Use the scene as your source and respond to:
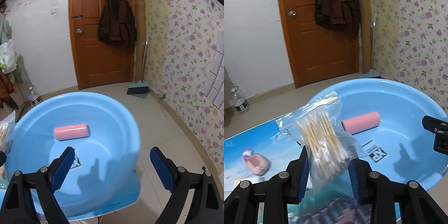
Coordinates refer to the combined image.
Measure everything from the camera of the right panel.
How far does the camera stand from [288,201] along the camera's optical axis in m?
0.059

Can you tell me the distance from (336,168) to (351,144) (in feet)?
0.090

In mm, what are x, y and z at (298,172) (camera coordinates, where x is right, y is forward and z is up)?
(-23, 76, -38)

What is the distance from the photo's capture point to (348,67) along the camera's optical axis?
1.734m

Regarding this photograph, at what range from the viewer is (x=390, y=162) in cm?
22.2

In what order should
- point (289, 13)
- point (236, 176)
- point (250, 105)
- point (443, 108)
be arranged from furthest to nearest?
point (250, 105), point (289, 13), point (443, 108), point (236, 176)

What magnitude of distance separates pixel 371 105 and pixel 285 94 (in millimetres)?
1414

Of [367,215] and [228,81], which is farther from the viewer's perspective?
[228,81]

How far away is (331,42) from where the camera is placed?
1414 mm

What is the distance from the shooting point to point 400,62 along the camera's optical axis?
3.843ft

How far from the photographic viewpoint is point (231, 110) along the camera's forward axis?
1.309 metres

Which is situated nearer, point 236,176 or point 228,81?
point 236,176

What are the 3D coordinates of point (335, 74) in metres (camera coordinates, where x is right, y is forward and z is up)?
(-0.007, 1.706, 0.495)

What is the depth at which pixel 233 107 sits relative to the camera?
4.306 ft

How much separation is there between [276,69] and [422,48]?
1490 mm

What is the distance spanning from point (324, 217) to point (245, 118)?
4.712 ft

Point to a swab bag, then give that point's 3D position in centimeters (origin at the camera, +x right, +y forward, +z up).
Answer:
[323, 139], at (-1.1, 11.2, -2.4)

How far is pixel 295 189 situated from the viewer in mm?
62
